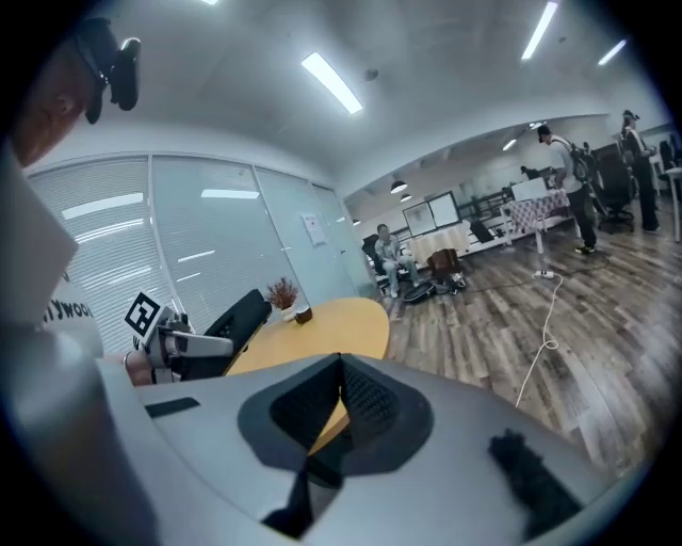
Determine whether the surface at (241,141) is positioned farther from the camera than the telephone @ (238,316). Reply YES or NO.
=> YES
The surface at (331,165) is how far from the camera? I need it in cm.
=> approx. 315.8 cm
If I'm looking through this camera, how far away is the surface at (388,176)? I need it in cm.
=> approx. 290.1 cm
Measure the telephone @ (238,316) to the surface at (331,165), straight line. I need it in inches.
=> approx. 150.7 in
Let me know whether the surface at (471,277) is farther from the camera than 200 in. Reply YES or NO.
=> NO
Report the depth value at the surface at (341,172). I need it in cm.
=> approx. 314.4 cm
